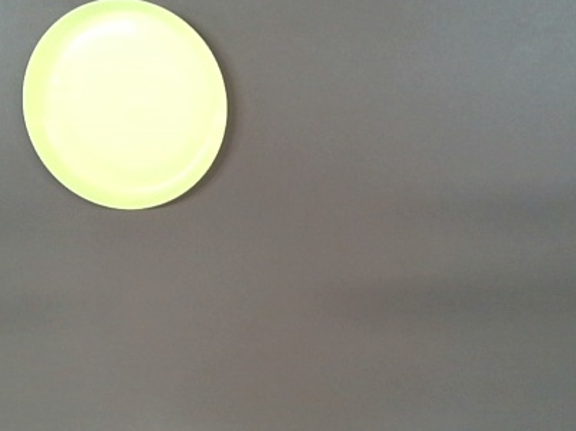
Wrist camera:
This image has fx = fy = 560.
What depth would a depth sensor at the camera report for the point at [374, 206]? Estimated at 0.55 m.
Which one is less deep in the scene, the point at [569, 3] or the point at [394, 404]? The point at [569, 3] is the nearer one.
Please report the distance between the lens and the point at [252, 228]. Approximately 0.55 m.
From this vantage point, how far off is the point at [188, 76]? Estimated at 0.50 m.
